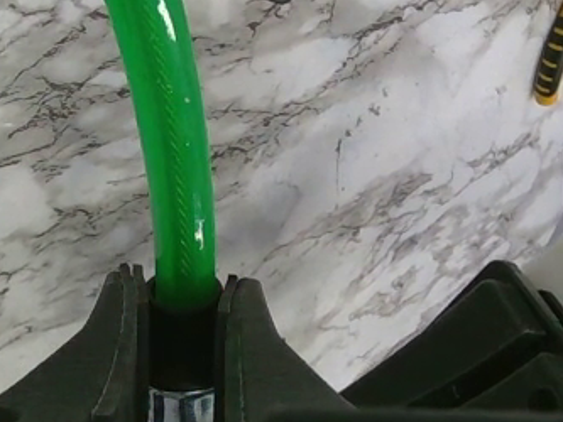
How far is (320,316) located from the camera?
39.3 centimetres

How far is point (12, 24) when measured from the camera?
0.547 feet

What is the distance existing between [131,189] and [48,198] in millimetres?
33

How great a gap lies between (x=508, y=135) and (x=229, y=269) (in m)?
0.24

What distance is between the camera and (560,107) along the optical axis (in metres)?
0.50

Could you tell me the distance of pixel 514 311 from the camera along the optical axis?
0.19 metres

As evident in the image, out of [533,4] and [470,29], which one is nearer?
[470,29]

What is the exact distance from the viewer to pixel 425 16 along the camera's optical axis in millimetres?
307

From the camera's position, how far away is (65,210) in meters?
0.21

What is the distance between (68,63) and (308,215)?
0.533 feet

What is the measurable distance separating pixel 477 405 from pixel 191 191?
0.384ft

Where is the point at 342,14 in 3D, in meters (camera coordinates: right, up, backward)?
(0.023, 0.077, -0.263)

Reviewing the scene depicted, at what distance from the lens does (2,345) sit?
8.76 inches

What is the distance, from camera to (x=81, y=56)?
18.7cm

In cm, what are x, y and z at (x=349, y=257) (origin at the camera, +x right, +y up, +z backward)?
(3.7, -2.6, -38.0)

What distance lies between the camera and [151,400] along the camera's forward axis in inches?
3.07

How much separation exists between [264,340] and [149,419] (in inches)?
1.18

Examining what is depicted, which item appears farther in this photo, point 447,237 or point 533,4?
point 447,237

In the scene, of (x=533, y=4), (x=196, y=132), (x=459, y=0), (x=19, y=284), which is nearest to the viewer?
(x=196, y=132)

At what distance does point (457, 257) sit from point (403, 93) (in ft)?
0.71

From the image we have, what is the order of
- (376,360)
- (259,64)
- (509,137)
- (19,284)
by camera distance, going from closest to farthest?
1. (19,284)
2. (259,64)
3. (509,137)
4. (376,360)

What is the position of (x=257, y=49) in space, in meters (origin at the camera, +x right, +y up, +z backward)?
(-0.009, 0.058, -0.239)

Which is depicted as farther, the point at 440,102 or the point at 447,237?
the point at 447,237
